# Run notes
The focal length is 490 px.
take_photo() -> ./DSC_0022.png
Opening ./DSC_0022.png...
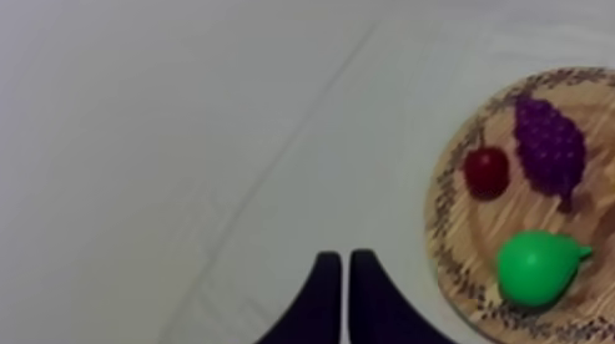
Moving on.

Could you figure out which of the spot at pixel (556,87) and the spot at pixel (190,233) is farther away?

the spot at pixel (190,233)

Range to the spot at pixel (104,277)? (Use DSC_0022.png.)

approximately 65.0 cm

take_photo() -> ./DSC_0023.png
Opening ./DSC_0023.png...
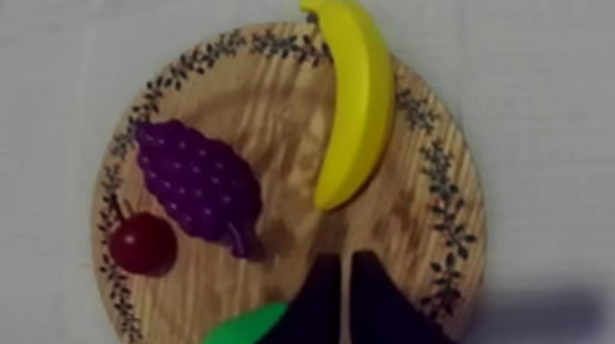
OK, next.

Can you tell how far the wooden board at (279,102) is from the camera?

approximately 38.4 cm

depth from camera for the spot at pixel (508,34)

approximately 32.5 cm

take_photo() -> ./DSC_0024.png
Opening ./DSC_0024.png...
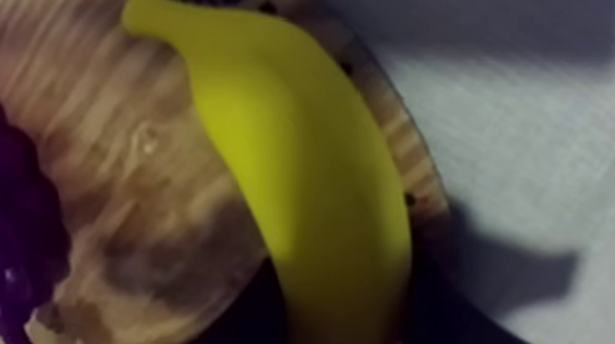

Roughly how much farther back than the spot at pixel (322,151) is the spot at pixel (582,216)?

approximately 4.7 cm

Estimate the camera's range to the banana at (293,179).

approximately 10.3 cm

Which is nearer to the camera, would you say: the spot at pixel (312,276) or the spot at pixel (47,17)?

the spot at pixel (312,276)

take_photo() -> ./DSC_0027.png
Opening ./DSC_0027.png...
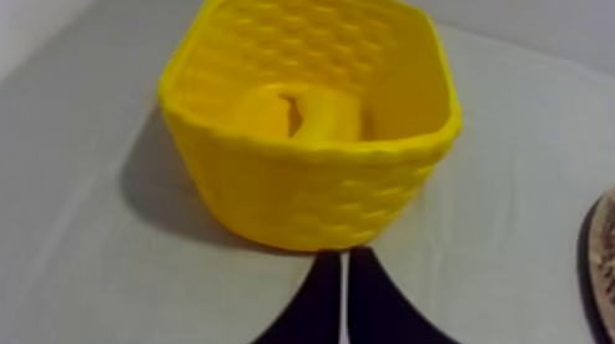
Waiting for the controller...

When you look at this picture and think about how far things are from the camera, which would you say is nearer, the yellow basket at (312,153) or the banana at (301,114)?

the yellow basket

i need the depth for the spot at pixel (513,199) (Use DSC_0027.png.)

approximately 42.1 cm

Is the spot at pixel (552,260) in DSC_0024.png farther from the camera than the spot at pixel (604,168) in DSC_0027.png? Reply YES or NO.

NO

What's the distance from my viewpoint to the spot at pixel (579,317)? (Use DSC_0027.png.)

approximately 32.4 cm

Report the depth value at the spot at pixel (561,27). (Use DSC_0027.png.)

approximately 64.3 cm

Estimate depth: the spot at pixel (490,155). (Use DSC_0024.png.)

approximately 14.8 cm

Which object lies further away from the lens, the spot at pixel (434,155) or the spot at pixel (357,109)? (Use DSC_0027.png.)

the spot at pixel (357,109)

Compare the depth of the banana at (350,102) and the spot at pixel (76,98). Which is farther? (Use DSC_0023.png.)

the spot at pixel (76,98)

